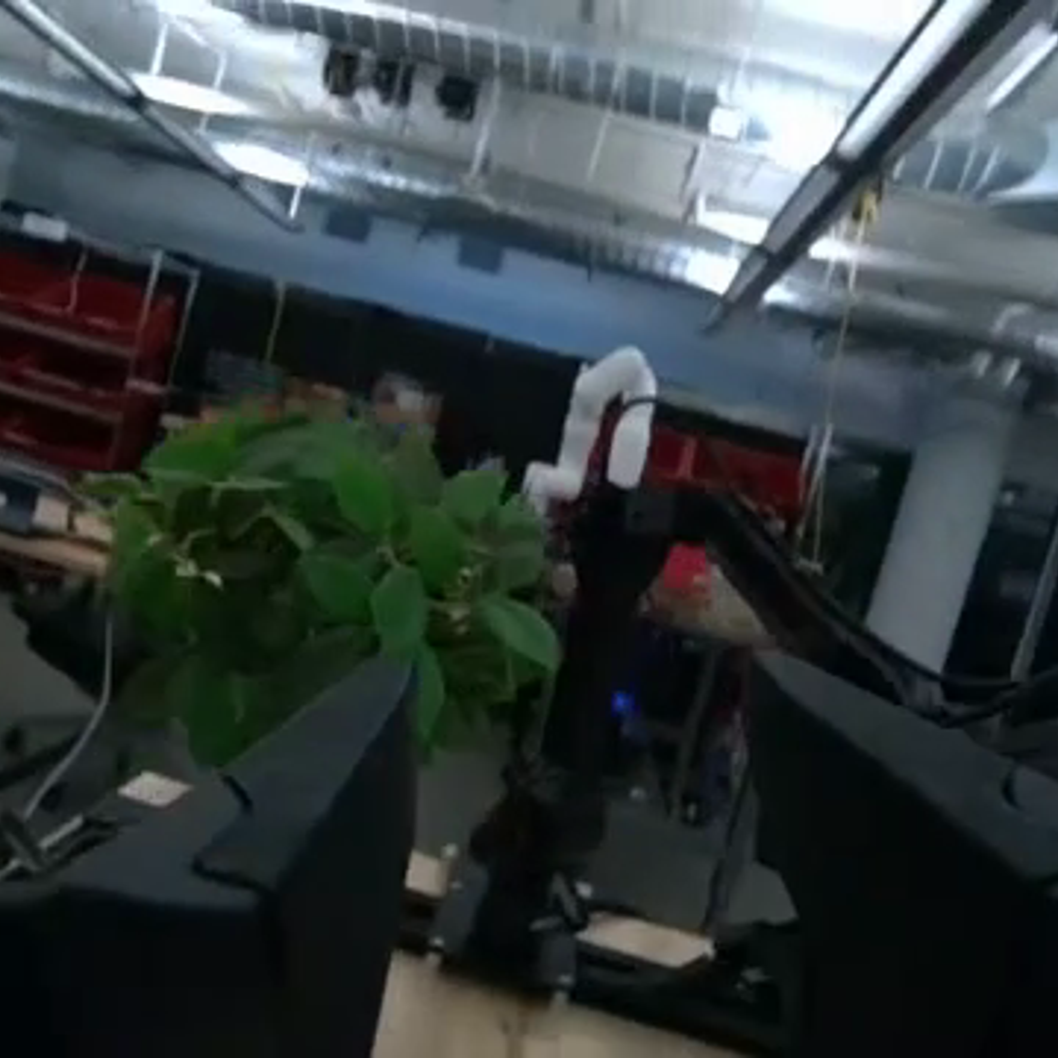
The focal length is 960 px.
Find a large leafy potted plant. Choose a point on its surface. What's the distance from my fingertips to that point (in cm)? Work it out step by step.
Where the fingertips would meet: at (588, 704), depth ≈ 11.0 cm
Large leafy potted plant: at (315, 574), depth ≈ 38.1 cm
Forward = object depth − fingertip depth = 38.1 − 11.0 = 27.1 cm
Right of the fingertips ≈ -8.4 cm
Down from the fingertips ≈ -0.5 cm
Total distance = √(forward² + right² + down²) = √(27.1² + (-8.4)² + (-0.5)²) = 28.4 cm
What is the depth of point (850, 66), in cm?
377.3
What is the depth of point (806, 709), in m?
0.089
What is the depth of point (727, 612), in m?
2.620
